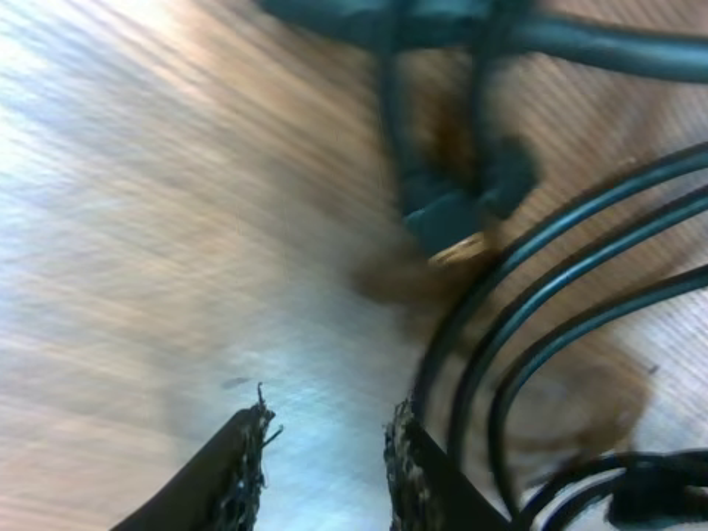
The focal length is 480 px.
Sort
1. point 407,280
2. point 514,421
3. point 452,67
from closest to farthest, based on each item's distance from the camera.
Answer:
point 452,67, point 407,280, point 514,421

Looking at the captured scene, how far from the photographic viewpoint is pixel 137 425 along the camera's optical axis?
0.12m

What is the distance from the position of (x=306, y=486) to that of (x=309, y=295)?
0.07 meters

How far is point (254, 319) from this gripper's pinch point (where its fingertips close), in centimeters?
3.7

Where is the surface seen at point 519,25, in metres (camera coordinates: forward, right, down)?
(0.100, 0.034, -0.050)

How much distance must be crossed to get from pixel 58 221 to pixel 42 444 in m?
0.06

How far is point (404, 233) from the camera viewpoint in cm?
11.8

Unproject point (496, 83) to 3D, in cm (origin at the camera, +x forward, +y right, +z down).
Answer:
(10.6, 3.1, -4.0)

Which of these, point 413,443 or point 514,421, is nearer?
point 413,443

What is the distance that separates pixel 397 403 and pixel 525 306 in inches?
1.90

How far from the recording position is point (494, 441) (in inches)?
6.60

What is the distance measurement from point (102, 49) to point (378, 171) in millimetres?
59

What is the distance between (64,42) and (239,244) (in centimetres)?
5.0

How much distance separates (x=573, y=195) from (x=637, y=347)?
7.5 cm

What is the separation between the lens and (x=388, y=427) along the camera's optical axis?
0.15 meters

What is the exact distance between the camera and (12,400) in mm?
110

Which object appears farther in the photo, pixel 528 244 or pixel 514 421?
pixel 514 421

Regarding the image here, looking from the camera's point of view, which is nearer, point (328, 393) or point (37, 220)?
point (37, 220)

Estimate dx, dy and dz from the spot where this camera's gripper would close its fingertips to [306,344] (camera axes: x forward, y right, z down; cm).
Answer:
(3.2, -0.7, -1.3)

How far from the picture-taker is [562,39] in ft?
0.34

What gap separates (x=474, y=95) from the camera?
10.6 centimetres

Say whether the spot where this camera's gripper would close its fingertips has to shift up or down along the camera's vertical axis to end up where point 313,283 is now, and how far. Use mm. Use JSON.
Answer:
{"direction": "up", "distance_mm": 29}

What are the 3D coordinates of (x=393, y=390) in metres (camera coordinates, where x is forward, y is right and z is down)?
(0.145, 0.012, 0.038)

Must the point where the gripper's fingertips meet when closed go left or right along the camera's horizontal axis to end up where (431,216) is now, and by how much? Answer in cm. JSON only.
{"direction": "right", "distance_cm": 2.4}

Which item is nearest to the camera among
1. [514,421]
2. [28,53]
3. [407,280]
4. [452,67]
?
[28,53]

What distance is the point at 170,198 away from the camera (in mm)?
98

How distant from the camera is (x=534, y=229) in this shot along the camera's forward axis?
130mm
